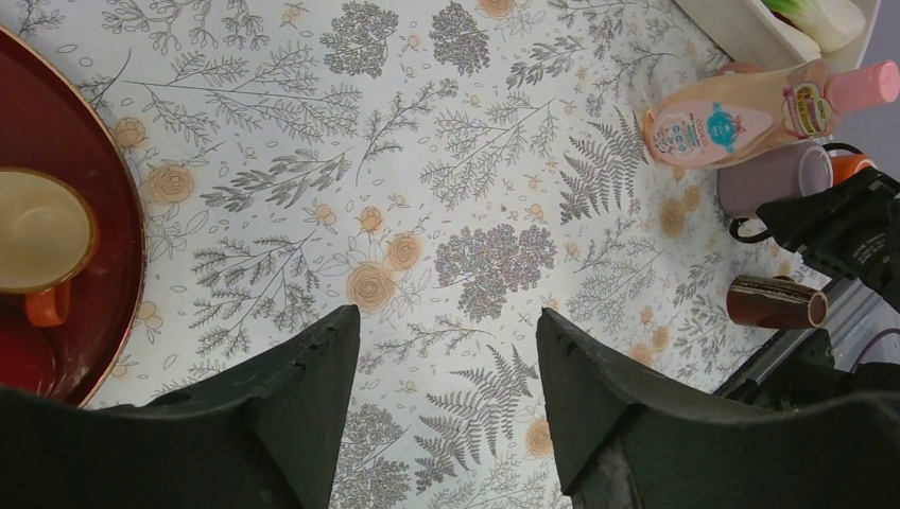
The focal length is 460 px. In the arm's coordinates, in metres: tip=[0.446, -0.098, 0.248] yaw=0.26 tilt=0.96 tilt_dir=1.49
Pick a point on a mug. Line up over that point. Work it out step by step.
Mug: at (48, 223)
Where the gripper would land: (319, 285)
Offset right in the image: about -0.150 m
Offset up in the image: about 0.038 m
Image right, in the arm's axes = (cos(yaw), sin(yaw)) = (cos(0.26), sin(0.26)) = (0.966, 0.257)
Image up, in the arm's axes = (-sin(yaw), cos(yaw)) = (-0.257, 0.966)
Move = offset right * image right + offset up * image up = -0.150 * (0.966, 0.257) + 0.038 * (-0.257, 0.966) = (-0.155, -0.002) m
Target = tip + move = (0.446, -0.098) + (-0.155, -0.002) = (0.291, -0.100) m
Length of the move = sqrt((-0.155)^2 + (-0.002)^2) = 0.155 m
Lined up to begin with (within 0.02 m)? 0.155 >= 0.02, so no
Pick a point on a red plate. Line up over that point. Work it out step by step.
Red plate: at (57, 142)
Where the gripper would land: (319, 285)
Offset right in the image: about -0.161 m
Offset up in the image: about 0.091 m
Image right, in the arm's axes = (cos(yaw), sin(yaw)) = (cos(0.26), sin(0.26)) = (0.966, 0.257)
Image up, in the arm's axes = (-sin(yaw), cos(yaw)) = (-0.257, 0.966)
Move = offset right * image right + offset up * image up = -0.161 * (0.966, 0.257) + 0.091 * (-0.257, 0.966) = (-0.179, 0.047) m
Target = tip + move = (0.446, -0.098) + (-0.179, 0.047) = (0.267, -0.051) m
Length of the move = sqrt((-0.179)^2 + 0.047^2) = 0.185 m
Lined up to begin with (within 0.02 m)? 0.185 >= 0.02, so no
